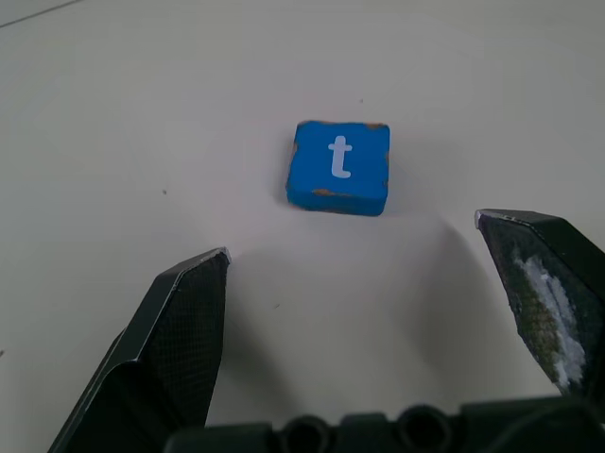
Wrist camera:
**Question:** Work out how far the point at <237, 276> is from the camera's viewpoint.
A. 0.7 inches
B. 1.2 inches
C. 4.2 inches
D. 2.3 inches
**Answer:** C.

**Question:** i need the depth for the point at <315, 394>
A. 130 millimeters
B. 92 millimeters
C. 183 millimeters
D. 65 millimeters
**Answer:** B.

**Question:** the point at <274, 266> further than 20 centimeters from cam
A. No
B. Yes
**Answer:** A.

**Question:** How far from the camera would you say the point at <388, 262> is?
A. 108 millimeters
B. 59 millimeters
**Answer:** A.

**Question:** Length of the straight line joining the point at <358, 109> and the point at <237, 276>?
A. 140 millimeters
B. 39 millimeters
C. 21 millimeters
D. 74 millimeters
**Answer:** D.

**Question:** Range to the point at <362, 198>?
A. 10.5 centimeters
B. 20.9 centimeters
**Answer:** A.

